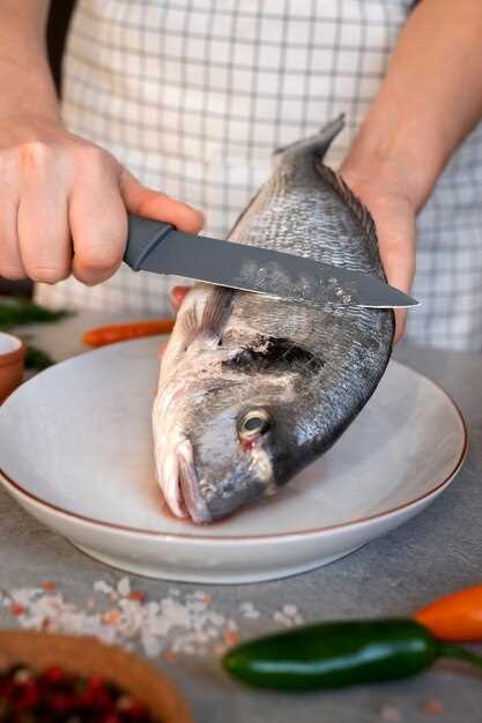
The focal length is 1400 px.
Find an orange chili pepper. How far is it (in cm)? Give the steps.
Position in the image: (127, 332)
Endpoints: (82, 340), (173, 323)
Size in pixels = sqrt((173 - 82)^2 + (340 - 323)^2) = 93 px
Physical size: about 6.2 cm
Depth = focal length * physical size / size in pixels = 1400 * 6.2 / 93 = 93.3 cm
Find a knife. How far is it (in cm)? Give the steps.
Position in the image: (253, 269)
Endpoints: (128, 241), (417, 304)
Size in pixels = sqrt((417 - 128)^2 + (304 - 241)^2) = 296 px
Physical size: about 15.8 cm
Depth = focal length * physical size / size in pixels = 1400 * 15.8 / 296 = 74.7 cm
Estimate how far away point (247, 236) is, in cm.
81.3
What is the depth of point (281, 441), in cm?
67.4
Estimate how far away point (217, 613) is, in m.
0.655
